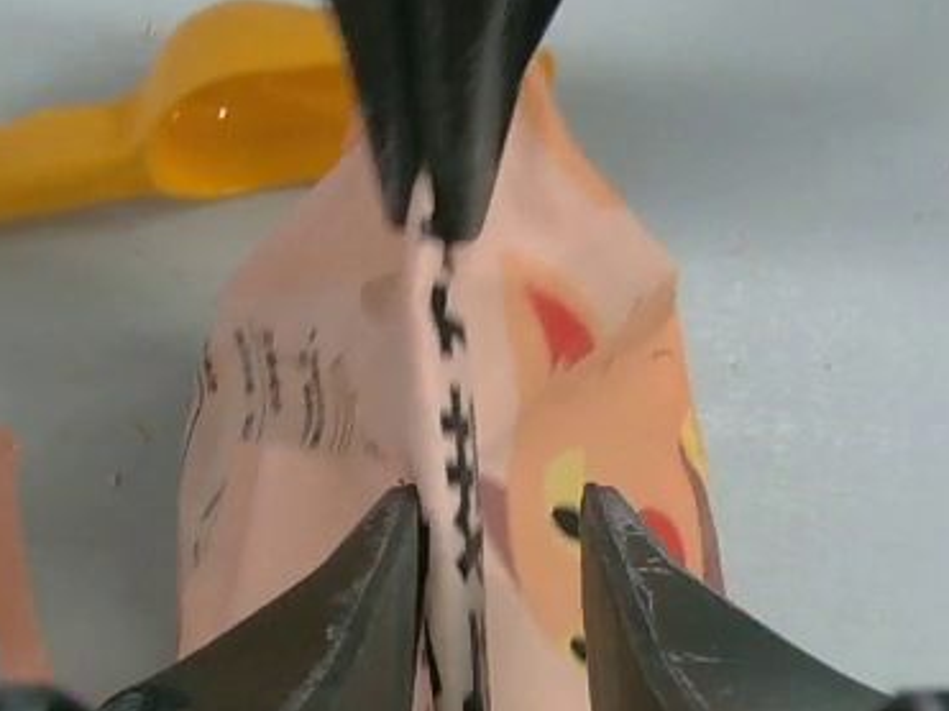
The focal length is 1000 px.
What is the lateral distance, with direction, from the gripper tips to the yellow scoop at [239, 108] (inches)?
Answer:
3.0 inches left
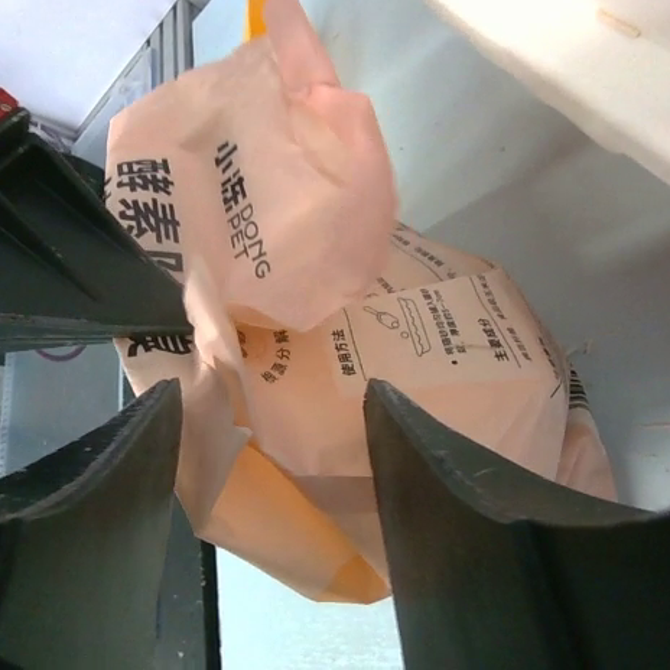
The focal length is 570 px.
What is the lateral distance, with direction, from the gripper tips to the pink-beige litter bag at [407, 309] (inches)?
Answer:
1.9 inches right
